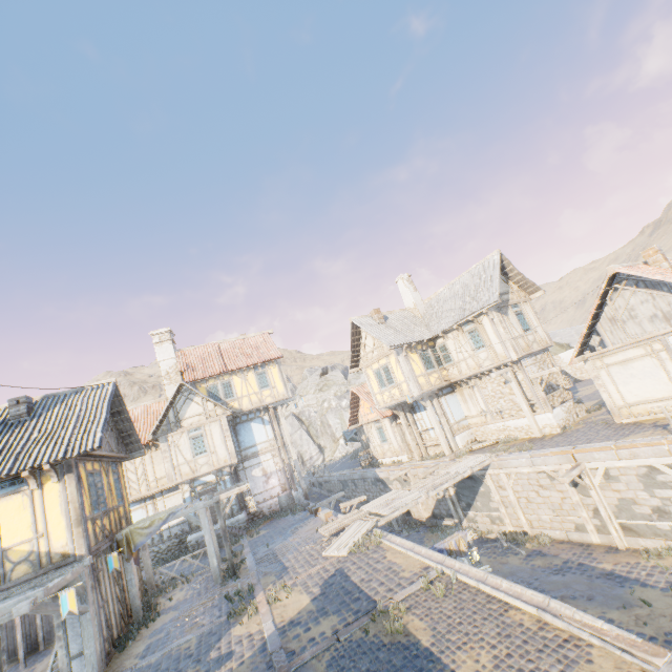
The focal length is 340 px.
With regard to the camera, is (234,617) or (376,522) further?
(376,522)

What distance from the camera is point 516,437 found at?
18.0 m

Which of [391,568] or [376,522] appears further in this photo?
[376,522]

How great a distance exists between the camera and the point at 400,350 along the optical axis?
20078 mm

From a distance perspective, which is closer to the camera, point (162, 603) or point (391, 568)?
point (391, 568)

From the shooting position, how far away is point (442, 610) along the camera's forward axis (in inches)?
262

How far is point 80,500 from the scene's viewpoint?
34.1 ft

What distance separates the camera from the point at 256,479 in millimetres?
22359

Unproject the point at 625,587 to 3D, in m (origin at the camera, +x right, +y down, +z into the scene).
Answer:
(8.63, 7.50, 10.02)

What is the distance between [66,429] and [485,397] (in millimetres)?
19764

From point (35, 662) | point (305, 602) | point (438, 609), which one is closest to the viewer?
point (438, 609)

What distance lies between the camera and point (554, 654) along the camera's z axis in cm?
482

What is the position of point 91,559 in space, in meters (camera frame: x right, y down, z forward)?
(-7.15, 6.53, 9.84)

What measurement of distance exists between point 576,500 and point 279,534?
13.1m

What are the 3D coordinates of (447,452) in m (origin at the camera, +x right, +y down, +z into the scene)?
(6.47, 6.72, 19.45)

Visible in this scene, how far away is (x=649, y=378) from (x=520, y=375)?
523 cm

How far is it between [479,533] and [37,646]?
18.9 metres

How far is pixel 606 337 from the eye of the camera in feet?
46.5

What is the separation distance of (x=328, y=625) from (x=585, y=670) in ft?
16.7

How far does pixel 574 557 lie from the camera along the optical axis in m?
12.2

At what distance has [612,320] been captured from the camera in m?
13.9

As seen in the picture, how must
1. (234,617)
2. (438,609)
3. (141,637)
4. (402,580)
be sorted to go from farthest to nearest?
1. (141,637)
2. (234,617)
3. (402,580)
4. (438,609)

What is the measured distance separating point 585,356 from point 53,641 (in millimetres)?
24647
